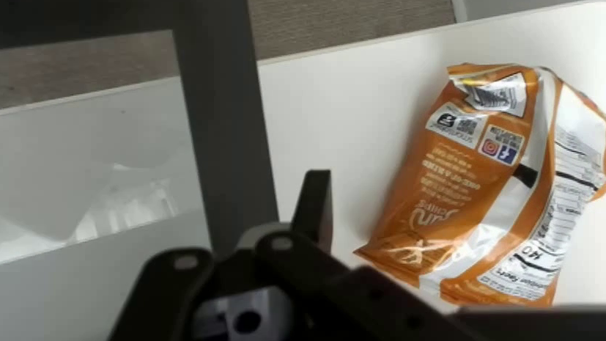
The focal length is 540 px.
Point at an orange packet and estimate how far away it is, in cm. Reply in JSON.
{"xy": [471, 185], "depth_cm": 28.2}
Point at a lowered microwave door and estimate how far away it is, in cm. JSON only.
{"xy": [222, 96], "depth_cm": 19.2}
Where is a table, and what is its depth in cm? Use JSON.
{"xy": [317, 111], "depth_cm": 27.0}
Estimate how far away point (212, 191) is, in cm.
19.8
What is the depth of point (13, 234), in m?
0.210
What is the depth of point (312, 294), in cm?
9.4
